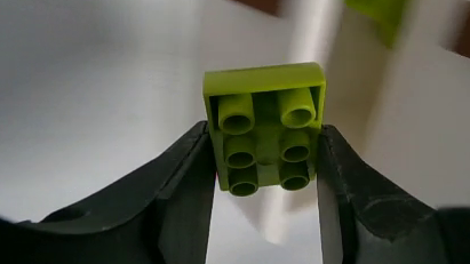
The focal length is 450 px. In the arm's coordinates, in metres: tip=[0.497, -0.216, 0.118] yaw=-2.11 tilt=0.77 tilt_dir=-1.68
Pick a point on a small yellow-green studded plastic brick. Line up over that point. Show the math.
Small yellow-green studded plastic brick: at (264, 110)
Where the gripper would land: (266, 133)
Error right in the image ≈ -0.008 m
Error up in the image ≈ 0.020 m
Image right, in the arm's axes = (cos(yaw), sin(yaw)) = (cos(-2.11), sin(-2.11)) = (-0.513, -0.858)
Image up, in the arm's axes = (-sin(yaw), cos(yaw)) = (0.858, -0.513)
Move = error right × image right + error up × image up = -0.008 × (-0.513, -0.858) + 0.020 × (0.858, -0.513) = (0.021, -0.003) m
New position = tip + move = (0.497, -0.216) + (0.021, -0.003) = (0.518, -0.219) m
Length of the move = √(0.021² + (-0.003)²) = 0.021 m
Lined up already (within 0.02 m)? 0.021 ≥ 0.02, so no
